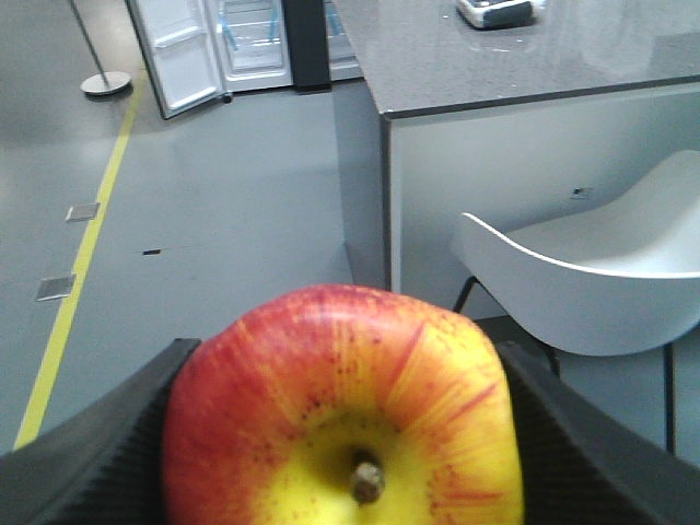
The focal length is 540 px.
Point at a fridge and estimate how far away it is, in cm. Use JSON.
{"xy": [208, 49], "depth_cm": 279.2}
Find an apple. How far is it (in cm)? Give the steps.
Location: (348, 404)
Endpoints: (168, 404), (510, 404)
Span in the image = 510 − 168 = 342 px
True span ≈ 5.8 cm
Distance = focal length × true span ÷ span in the image = 540 × 5.8 ÷ 342 = 9.2 cm
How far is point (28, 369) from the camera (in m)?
1.700
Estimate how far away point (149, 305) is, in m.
1.871
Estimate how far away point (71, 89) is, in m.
3.290
